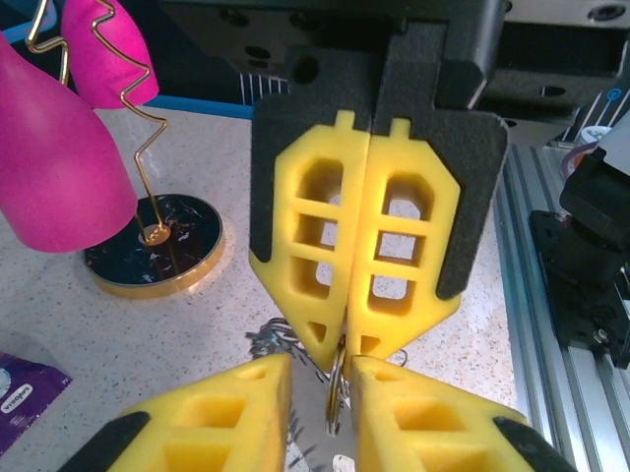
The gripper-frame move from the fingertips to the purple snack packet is 24.1 cm left, 18.1 cm down and 15.3 cm forward.
